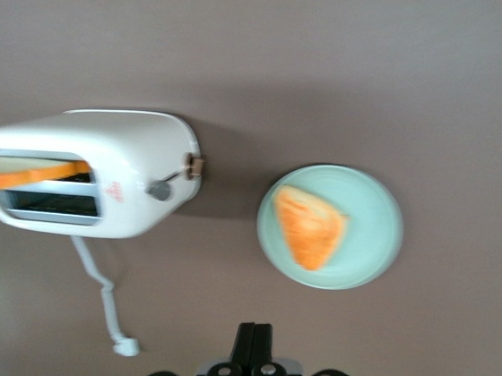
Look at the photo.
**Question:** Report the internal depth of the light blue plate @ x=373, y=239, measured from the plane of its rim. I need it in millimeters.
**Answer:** around 10 mm

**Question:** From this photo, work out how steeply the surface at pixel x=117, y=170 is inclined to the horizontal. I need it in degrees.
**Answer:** around 7 degrees

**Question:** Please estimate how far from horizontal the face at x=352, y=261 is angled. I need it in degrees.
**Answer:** around 5 degrees

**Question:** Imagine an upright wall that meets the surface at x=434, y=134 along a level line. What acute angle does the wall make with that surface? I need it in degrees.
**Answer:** around 90 degrees

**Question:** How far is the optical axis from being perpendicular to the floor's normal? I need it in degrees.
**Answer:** around 66 degrees

